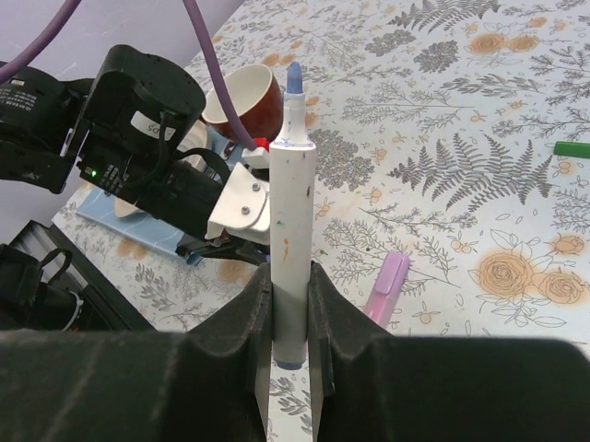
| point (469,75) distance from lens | 439 millimeters. |
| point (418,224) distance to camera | 368 millimeters. |
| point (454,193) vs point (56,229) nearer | Point (454,193). |
